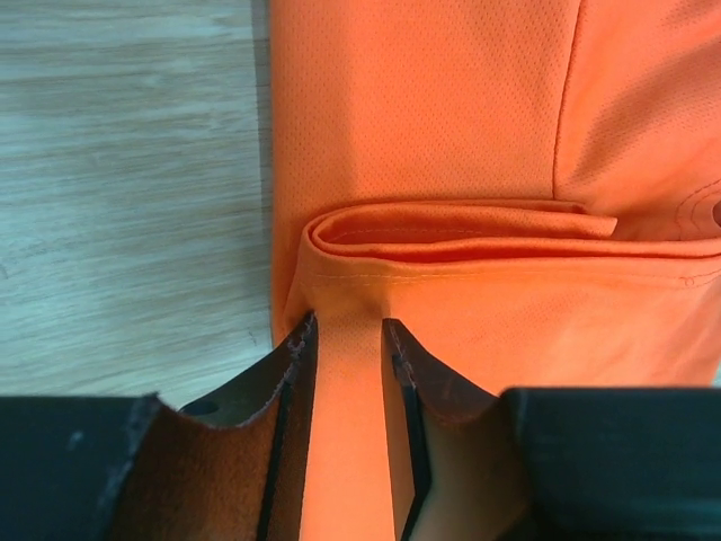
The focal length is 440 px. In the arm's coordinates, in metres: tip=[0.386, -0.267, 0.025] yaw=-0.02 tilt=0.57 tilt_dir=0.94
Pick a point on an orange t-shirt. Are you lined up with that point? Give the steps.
Orange t-shirt: at (499, 168)
Spot straight below the gripper: (347, 321)
Offset right in the image: about 0.055 m
Offset up in the image: about 0.049 m
Image right, in the arm's axes = (cos(yaw), sin(yaw)) = (cos(-0.02), sin(-0.02)) = (1.000, -0.020)
Image up, in the arm's axes = (-sin(yaw), cos(yaw)) = (0.020, 1.000)
Move = offset right * image right + offset up * image up = 0.055 * (1.000, -0.020) + 0.049 * (0.020, 1.000) = (0.056, 0.048) m
New position = tip + move = (0.386, -0.267) + (0.056, 0.048) = (0.442, -0.219) m
Length of the move = sqrt(0.056^2 + 0.048^2) = 0.074 m
Lined up (within 0.02 m)? 0.074 >= 0.02, so no
